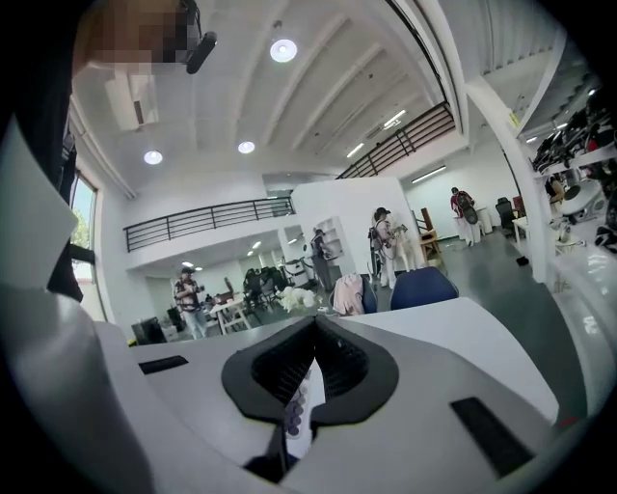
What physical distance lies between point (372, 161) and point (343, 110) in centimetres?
275.7

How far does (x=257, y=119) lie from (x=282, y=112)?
944mm

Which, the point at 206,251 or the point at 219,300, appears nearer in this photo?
the point at 219,300

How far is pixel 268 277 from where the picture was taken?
4.097 m

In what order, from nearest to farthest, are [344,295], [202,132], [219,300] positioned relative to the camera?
[344,295] < [219,300] < [202,132]

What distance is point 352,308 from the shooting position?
1.178 meters

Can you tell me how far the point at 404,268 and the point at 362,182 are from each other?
6.970 ft

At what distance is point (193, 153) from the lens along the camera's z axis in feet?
13.209

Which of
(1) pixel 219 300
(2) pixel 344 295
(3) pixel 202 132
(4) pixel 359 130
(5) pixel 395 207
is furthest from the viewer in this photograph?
(4) pixel 359 130

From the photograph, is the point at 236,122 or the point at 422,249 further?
the point at 236,122

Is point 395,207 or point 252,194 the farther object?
point 252,194

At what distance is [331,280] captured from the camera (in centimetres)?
360.0

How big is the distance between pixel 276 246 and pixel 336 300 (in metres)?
4.900

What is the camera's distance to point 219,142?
4.300 metres

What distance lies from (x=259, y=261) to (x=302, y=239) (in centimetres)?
191.5

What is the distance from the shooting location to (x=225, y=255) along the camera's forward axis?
501.0 centimetres

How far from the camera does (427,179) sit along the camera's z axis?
147.51 inches

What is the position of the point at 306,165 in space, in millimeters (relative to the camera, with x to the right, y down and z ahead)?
(-380, -3819, 6435)

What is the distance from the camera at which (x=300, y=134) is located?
17.744 feet

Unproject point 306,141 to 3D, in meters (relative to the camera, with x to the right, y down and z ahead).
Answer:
(-0.369, -4.815, 5.897)

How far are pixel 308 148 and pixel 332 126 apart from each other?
152.2 centimetres

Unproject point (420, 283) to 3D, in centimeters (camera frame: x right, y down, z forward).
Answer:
(70.4, 24.8, 82.2)

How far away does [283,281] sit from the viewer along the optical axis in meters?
4.275
